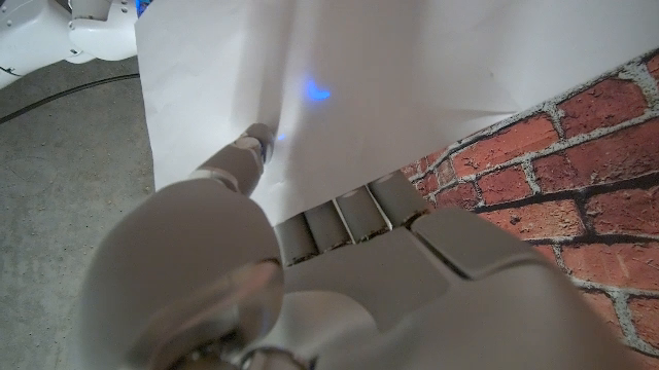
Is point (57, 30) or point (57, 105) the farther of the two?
point (57, 105)

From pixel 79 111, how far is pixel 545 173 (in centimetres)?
118.9

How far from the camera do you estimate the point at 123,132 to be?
73.1 cm

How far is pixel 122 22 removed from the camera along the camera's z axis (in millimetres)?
313

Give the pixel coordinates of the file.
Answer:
[412, 71]

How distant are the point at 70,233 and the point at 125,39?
0.669 m

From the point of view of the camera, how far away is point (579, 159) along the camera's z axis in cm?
34.9

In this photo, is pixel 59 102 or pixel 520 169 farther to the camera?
pixel 59 102

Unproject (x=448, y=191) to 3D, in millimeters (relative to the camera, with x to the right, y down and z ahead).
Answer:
(325, 2, 596)

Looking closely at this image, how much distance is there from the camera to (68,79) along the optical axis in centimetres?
70.3

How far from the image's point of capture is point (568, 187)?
364 mm

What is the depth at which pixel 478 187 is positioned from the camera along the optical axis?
1.635 ft

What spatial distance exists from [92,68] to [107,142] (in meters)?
0.221

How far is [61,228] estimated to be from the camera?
67.4 cm

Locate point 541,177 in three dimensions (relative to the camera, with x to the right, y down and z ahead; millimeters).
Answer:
(379, -22, 398)

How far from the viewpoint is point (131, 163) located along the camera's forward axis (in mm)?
732

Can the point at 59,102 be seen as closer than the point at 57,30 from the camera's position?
No

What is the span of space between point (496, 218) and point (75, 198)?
1.125 m
